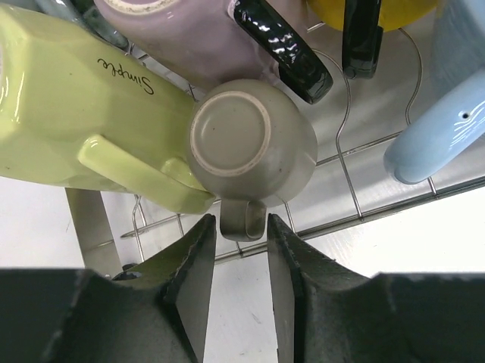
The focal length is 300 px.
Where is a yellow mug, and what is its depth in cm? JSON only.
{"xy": [92, 120], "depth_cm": 11.7}
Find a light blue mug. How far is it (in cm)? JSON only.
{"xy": [449, 128], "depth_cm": 9.0}
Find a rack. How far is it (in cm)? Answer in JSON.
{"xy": [361, 217], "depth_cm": 20.1}
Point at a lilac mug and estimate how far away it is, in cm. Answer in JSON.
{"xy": [202, 39], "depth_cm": 12.6}
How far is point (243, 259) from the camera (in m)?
0.226
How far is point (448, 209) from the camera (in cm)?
18.5
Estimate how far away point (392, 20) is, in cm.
14.9
